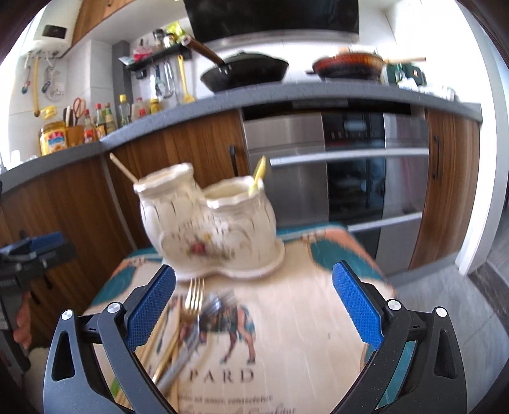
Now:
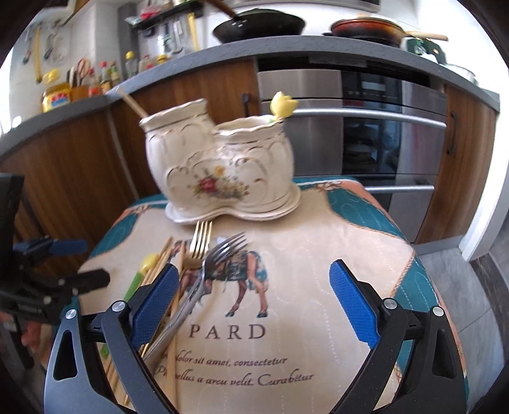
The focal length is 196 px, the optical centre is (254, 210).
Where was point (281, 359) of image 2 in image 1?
[268, 397]
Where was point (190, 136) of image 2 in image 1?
[180, 204]
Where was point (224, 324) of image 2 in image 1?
[218, 369]
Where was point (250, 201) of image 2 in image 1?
[237, 262]
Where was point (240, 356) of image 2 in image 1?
[233, 395]
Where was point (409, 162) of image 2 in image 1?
[395, 195]
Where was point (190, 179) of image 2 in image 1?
[182, 244]
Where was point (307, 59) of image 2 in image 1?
[290, 103]
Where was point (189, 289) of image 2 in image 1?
[187, 340]
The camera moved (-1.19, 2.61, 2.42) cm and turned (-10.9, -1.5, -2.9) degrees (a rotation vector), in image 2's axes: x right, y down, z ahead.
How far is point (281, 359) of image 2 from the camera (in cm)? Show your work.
Match in image 1: (268, 397)
Lens distortion: too large to triangulate
Estimated depth ≈ 10.7 cm
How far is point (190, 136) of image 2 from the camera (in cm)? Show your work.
Match in image 1: (180, 204)
Lens distortion: too large to triangulate
Estimated depth ≈ 18.4 cm
